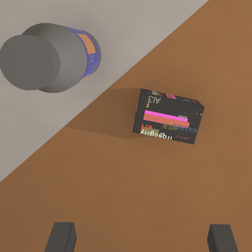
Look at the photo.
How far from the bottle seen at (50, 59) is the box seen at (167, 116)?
0.133 metres
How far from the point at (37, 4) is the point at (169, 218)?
0.280 metres
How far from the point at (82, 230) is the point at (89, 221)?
0.018 metres
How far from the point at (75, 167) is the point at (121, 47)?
0.145 metres
